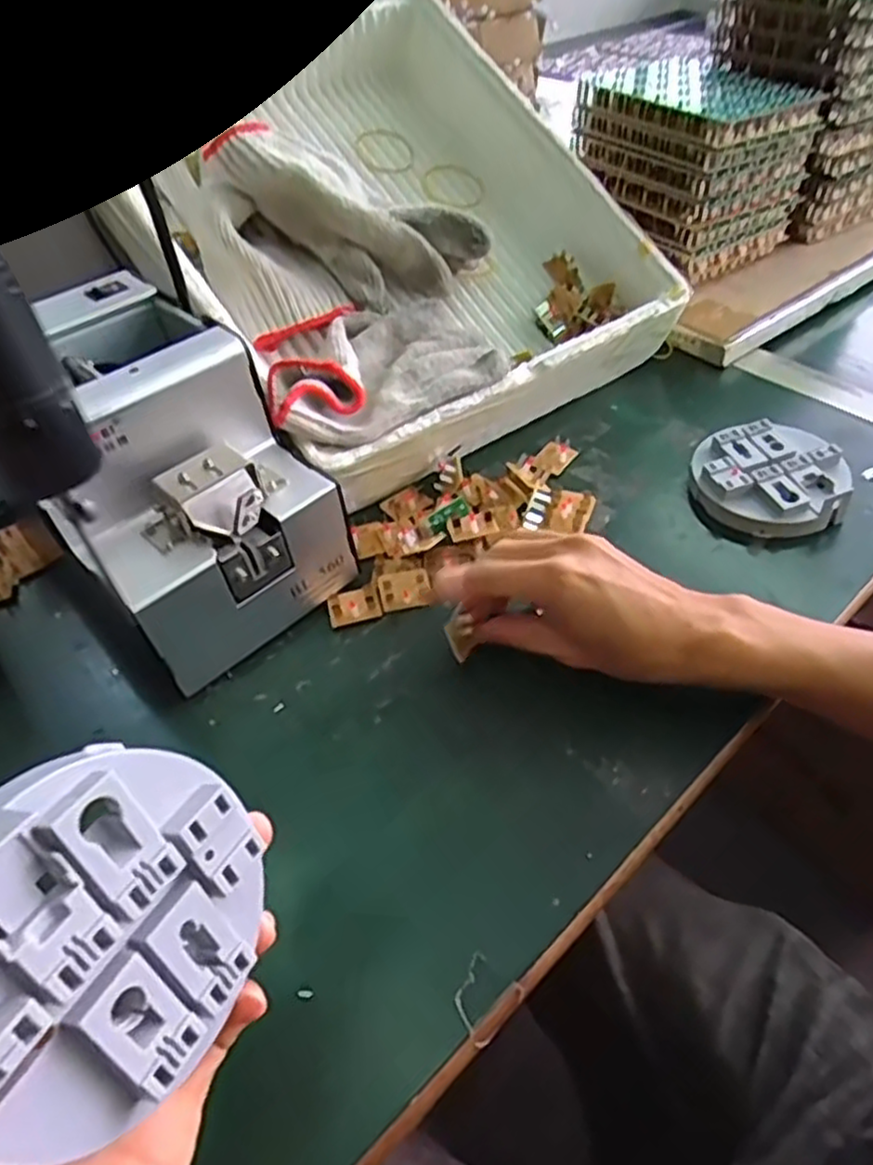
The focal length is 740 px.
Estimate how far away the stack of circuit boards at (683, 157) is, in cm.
66.6
